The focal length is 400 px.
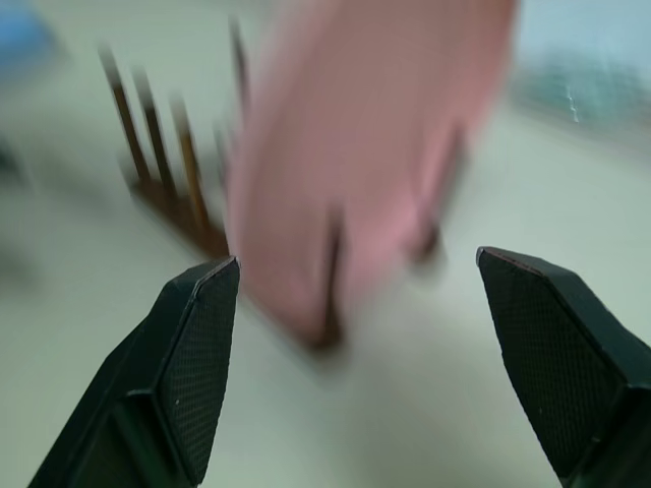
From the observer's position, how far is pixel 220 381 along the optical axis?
0.274 ft

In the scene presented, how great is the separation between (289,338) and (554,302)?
17.5cm

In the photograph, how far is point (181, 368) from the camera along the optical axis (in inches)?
2.53

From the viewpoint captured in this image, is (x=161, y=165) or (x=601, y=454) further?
(x=161, y=165)

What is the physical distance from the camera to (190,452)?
2.65 inches

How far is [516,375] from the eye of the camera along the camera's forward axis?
0.275 feet

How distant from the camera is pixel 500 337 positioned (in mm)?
92

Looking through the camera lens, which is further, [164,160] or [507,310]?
[164,160]

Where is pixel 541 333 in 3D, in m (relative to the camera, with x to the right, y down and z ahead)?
(0.041, 0.017, 0.074)

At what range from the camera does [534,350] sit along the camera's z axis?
7.7cm

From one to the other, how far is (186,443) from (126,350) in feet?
0.060

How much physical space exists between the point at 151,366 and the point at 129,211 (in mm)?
276

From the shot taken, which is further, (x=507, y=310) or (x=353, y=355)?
(x=353, y=355)

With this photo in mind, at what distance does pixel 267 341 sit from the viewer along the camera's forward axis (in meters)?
0.230

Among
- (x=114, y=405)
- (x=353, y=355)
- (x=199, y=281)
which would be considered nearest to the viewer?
(x=114, y=405)

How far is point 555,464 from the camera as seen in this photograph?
0.231 feet

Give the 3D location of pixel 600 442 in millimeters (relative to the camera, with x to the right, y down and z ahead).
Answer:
(43, 30, 61)

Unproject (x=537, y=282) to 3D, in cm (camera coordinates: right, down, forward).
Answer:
(4.1, 0.7, 7.6)

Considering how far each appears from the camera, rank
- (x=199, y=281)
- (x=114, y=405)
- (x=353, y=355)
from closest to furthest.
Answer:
1. (x=114, y=405)
2. (x=199, y=281)
3. (x=353, y=355)

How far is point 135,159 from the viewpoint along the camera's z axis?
0.911ft

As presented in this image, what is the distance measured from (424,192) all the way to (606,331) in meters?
0.188

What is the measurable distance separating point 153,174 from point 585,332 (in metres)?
0.288

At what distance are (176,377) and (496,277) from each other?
7.2 cm
